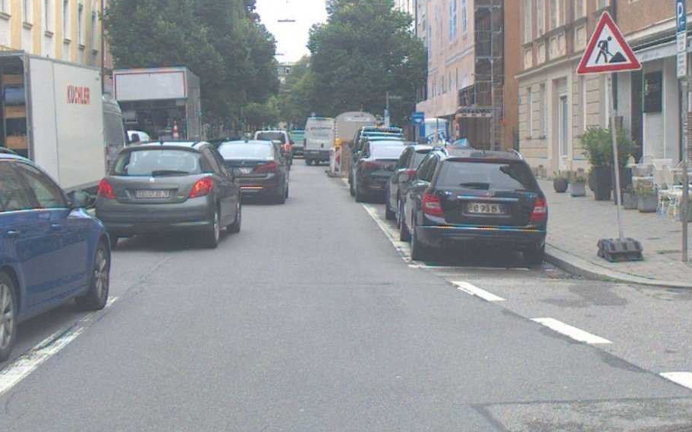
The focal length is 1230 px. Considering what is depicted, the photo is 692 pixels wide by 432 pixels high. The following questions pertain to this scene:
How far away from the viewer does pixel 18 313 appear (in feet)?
29.4

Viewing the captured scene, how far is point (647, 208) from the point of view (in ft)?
76.8

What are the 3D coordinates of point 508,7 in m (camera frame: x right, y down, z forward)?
(6.77, -8.30, 50.41)

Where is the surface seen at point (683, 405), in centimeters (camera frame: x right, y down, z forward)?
(194, 104, 704)

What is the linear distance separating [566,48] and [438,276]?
2543cm

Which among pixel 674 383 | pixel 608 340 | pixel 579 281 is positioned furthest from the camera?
pixel 579 281

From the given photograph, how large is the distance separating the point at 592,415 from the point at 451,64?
5288cm

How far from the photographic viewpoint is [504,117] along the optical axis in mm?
50566

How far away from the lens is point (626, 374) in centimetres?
802

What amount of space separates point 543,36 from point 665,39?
13896 mm

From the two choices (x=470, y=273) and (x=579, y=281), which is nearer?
(x=579, y=281)

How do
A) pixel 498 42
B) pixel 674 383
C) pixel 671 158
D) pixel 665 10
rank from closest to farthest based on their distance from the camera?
pixel 674 383 → pixel 671 158 → pixel 665 10 → pixel 498 42

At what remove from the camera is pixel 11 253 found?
8797 mm

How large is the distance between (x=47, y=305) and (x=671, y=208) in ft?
53.7

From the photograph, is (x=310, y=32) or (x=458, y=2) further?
(x=310, y=32)

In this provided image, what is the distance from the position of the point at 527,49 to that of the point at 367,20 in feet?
104

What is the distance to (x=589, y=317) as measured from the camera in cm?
1074

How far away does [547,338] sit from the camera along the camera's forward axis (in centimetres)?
952

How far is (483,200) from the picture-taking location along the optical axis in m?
15.4

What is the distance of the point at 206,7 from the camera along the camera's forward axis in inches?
2503

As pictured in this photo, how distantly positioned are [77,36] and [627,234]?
146 feet

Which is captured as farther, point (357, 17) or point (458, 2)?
point (357, 17)

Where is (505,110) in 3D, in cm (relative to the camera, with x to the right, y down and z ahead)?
(664, -419, 5060)
